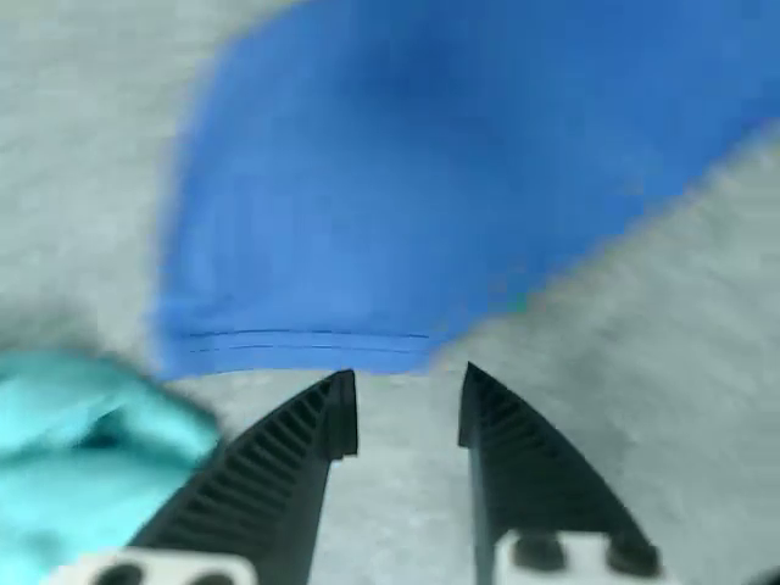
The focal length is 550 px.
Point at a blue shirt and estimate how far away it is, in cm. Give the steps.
Pixel: (438, 182)
Opposite edges: (178, 189), (683, 189)
Span in pixels = 683 − 178 = 505 px
Physical span ≈ 21.3 cm
Distance = focal length × physical span / span in pixels = 550 × 21.3 / 505 = 23.2 cm
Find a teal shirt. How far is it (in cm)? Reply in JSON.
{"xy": [73, 450], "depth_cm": 23.7}
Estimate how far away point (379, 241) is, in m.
0.240
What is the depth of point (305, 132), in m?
0.236
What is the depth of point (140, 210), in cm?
24.8
